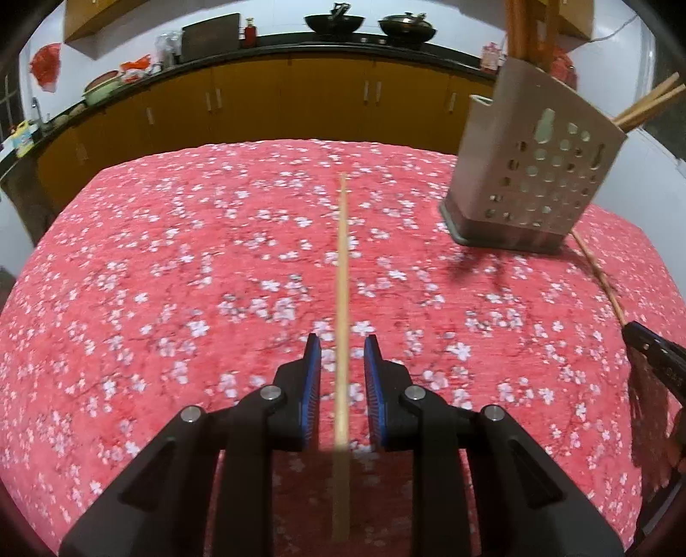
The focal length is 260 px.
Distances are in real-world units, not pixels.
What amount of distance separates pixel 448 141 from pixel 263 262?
1.409 metres

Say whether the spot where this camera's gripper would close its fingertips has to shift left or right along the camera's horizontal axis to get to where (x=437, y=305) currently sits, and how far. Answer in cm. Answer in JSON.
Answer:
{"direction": "right", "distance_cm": 5.8}

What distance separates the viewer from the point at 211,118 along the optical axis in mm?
1018

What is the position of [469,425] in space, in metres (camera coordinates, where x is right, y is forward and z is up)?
(0.039, 0.066, -0.045)

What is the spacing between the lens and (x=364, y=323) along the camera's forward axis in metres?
0.141

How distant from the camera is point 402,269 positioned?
16.7 cm

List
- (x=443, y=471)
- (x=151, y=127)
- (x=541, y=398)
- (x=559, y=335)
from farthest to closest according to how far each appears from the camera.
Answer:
(x=151, y=127), (x=559, y=335), (x=541, y=398), (x=443, y=471)

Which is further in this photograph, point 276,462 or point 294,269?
point 294,269

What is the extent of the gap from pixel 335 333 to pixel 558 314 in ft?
0.553

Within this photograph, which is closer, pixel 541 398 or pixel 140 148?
pixel 541 398

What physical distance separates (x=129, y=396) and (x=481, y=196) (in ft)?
0.821

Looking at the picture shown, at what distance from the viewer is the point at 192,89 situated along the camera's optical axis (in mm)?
872

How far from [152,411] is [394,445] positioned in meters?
0.118

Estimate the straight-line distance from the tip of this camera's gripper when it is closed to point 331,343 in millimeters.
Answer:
6

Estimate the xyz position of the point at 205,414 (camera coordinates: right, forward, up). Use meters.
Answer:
(-0.041, 0.063, -0.040)

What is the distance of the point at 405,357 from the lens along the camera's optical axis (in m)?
0.129

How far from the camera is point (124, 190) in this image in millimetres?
226

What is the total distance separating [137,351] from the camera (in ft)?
0.380

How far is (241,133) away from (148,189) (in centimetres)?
113.7

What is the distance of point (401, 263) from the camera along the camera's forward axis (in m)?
0.170

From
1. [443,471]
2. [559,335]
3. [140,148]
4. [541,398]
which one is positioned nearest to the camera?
[443,471]

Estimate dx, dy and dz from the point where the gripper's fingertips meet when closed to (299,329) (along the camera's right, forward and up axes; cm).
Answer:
(-2.2, 0.5, 0.9)

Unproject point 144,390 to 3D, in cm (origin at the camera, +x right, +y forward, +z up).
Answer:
(-10.6, 10.2, -6.0)

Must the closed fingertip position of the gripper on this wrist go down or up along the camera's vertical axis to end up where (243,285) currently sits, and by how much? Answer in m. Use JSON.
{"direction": "up", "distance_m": 0.031}

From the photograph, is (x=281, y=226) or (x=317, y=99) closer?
(x=281, y=226)

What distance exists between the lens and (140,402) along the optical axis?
98 mm

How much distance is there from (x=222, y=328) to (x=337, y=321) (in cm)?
6.4
